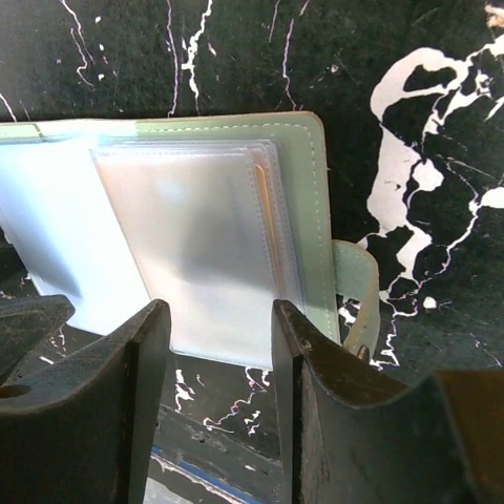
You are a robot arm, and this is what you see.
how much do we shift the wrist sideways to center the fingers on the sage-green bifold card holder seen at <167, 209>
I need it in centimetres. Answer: Just about 1.7 centimetres left.
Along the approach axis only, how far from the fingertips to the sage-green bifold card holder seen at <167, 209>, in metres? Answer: 0.029 metres or so.
